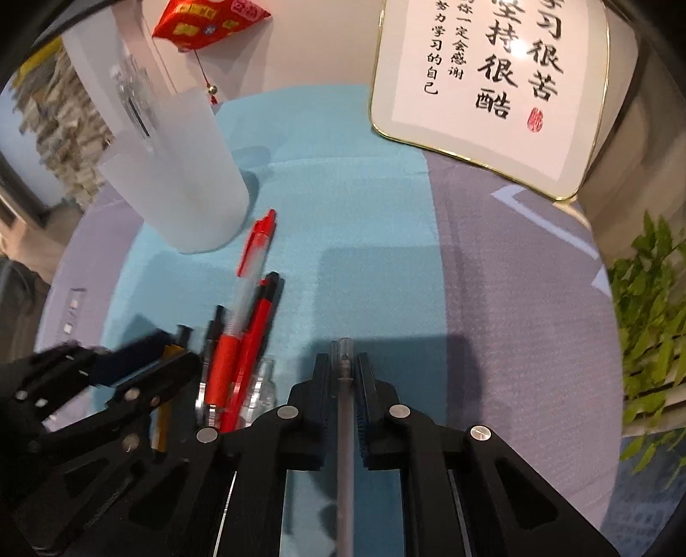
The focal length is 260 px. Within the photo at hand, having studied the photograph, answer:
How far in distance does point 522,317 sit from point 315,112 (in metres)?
0.267

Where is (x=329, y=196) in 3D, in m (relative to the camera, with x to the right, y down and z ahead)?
(-0.008, -0.067, 0.175)

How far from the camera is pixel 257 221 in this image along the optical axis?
165mm

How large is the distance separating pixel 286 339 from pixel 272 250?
0.192 feet

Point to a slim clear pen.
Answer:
(345,428)

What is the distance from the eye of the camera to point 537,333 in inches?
4.79

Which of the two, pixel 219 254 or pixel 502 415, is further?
pixel 219 254

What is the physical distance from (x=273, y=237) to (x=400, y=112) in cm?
14.6

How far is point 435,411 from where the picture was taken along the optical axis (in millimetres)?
114

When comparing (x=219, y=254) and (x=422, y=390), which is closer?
(x=422, y=390)

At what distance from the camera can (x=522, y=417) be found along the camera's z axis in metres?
0.104

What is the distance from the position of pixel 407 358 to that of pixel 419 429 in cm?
5.8

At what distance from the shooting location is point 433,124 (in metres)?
0.171

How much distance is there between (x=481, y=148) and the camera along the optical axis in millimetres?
164

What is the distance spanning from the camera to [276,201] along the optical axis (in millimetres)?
178

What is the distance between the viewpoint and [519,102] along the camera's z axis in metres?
0.125

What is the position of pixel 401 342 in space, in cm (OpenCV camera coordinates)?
(3.0, 2.5, 13.0)

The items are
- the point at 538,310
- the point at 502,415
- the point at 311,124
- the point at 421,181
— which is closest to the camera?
the point at 502,415
